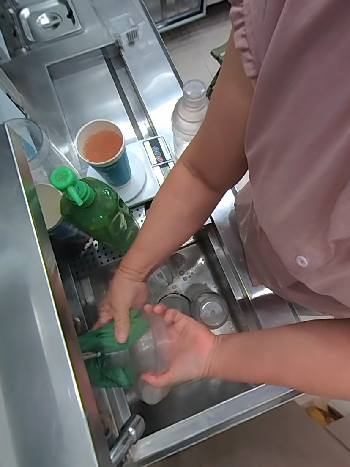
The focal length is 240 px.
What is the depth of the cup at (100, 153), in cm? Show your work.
Opposite edges: (80, 128), (130, 179)
Actual span ≈ 14.2 cm
Span in pixels = √((130 − 80)² + (179 − 128)²) = 71 px
Distance = focal length × actual span ÷ span in pixels = 240 × 14.2 ÷ 71 = 48.0 cm
